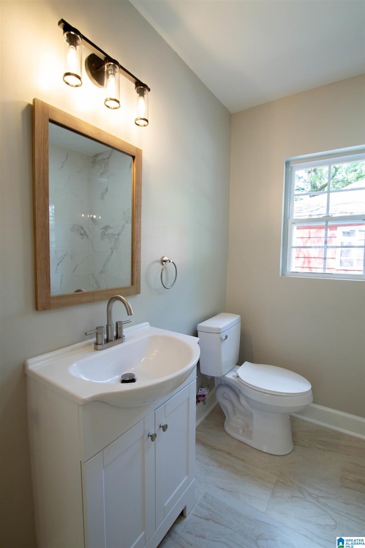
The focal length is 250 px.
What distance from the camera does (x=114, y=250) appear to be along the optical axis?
1.23 metres

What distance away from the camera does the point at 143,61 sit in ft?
4.31

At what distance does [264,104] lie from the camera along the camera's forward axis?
2088 millimetres

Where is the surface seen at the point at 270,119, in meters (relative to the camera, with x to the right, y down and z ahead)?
(0.73, -1.29, 2.07)

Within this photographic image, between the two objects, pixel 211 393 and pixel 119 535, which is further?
pixel 211 393

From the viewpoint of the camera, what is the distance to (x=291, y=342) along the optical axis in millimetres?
2080

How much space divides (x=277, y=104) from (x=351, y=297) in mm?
1647

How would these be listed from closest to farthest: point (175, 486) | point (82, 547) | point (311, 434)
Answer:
point (82, 547), point (175, 486), point (311, 434)

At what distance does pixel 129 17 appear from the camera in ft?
3.98

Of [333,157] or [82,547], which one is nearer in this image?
[82,547]

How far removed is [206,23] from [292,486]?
2657 mm

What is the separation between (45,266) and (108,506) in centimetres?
85

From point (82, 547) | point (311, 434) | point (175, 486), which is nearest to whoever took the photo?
point (82, 547)

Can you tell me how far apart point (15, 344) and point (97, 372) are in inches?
12.3

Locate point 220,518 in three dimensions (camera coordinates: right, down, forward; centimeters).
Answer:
(19, 125, 127)

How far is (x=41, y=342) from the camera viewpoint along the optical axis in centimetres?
93

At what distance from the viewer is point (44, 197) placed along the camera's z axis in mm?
904

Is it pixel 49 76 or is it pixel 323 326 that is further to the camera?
pixel 323 326

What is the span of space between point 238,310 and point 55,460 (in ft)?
5.89

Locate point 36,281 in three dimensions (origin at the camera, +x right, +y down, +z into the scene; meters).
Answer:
(-0.53, 0.03, 0.89)

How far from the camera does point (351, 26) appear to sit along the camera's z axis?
1.38 m

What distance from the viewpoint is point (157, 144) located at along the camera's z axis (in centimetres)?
143

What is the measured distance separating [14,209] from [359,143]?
2188 millimetres
